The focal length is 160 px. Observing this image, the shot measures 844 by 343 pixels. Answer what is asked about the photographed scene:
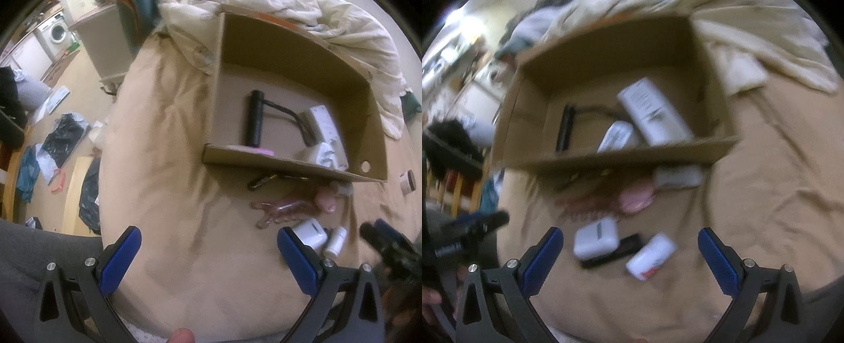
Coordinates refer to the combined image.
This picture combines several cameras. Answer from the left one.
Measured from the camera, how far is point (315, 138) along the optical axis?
8.91 inches

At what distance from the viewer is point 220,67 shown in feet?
0.720

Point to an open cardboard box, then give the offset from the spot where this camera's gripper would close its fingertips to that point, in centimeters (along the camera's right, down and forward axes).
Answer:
(287, 161), offset (6.1, -4.9, -1.5)

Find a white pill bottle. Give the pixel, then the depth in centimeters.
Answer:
[336,241], 16.8 centimeters

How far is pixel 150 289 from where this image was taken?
6.14 inches

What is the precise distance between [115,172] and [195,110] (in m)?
0.146

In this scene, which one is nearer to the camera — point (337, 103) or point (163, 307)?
point (163, 307)

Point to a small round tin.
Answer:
[408,181]

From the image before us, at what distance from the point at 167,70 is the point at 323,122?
0.294 m

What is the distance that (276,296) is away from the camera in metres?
0.162

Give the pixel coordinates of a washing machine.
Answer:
(57, 32)

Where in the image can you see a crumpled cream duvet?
(343, 28)

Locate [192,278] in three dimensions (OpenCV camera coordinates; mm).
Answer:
(-20, 117, 165)

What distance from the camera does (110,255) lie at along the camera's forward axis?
0.069 meters

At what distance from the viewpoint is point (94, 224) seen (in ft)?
1.524

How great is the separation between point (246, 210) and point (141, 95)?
0.810 ft

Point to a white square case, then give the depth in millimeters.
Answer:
[311,232], 172 millimeters

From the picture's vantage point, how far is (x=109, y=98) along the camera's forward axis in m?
0.793

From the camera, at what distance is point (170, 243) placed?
17.5 cm

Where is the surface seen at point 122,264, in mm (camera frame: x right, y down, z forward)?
(-50, 49, 75)

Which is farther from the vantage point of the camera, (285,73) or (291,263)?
(285,73)

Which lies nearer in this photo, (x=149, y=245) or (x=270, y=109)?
(x=149, y=245)

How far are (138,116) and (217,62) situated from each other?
0.161 m
